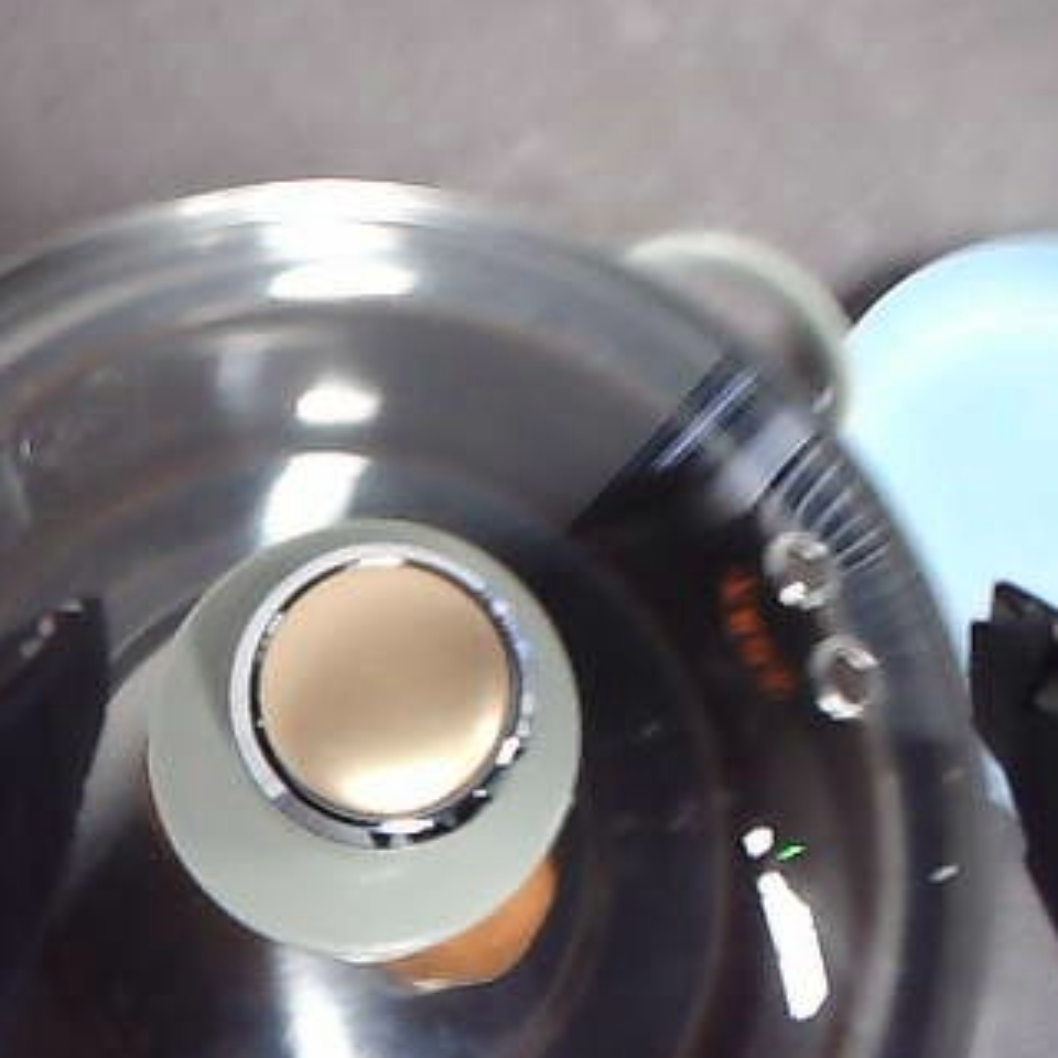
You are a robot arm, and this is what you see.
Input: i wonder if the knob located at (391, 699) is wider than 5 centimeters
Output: no
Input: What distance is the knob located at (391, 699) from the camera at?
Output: Somewhere near 22.9 centimeters.
